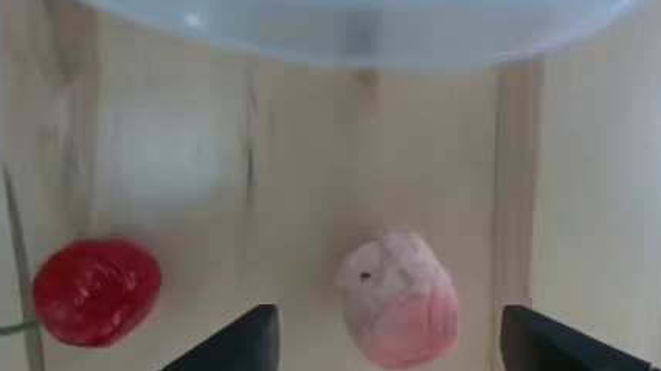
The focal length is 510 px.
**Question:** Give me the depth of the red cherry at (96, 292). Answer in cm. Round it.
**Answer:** 11 cm

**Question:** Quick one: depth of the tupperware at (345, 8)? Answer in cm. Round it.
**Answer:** 12 cm

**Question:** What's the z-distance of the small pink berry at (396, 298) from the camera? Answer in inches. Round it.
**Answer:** 4 in

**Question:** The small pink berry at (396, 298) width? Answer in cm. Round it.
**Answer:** 3 cm

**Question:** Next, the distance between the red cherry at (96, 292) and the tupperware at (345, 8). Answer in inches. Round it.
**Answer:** 3 in

